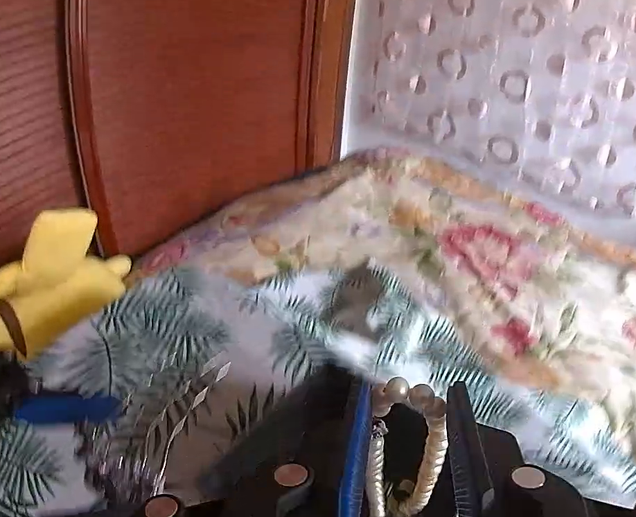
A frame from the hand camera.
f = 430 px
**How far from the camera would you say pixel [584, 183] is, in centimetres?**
Maybe 163.3 cm.

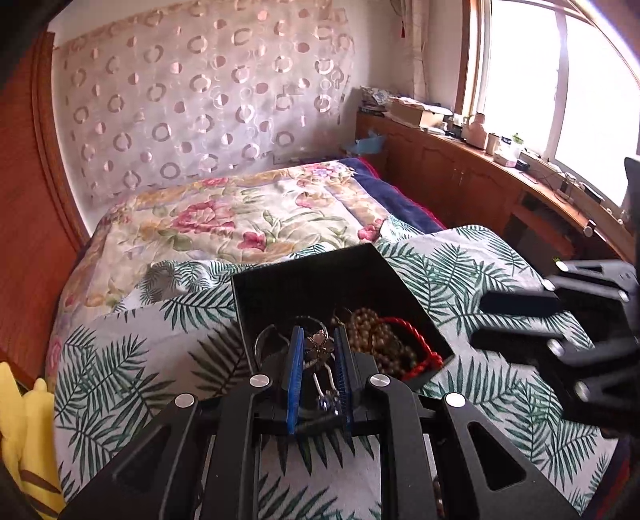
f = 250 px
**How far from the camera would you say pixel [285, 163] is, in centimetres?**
Maybe 189.4 cm.

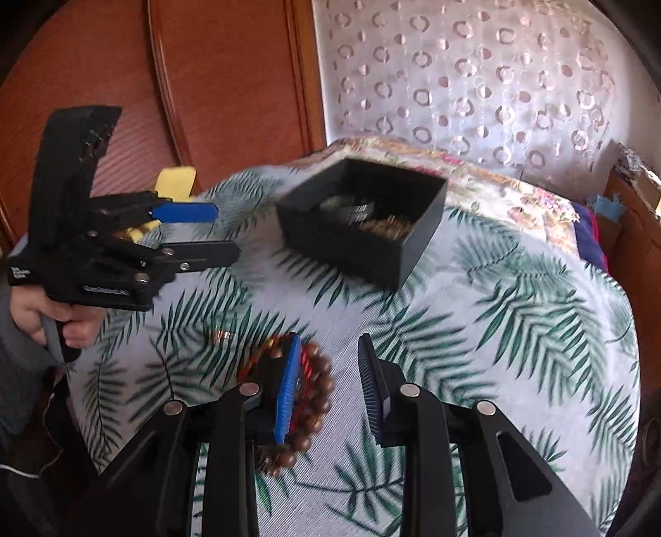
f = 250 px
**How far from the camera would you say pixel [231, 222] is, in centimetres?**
Maybe 31.7 cm.

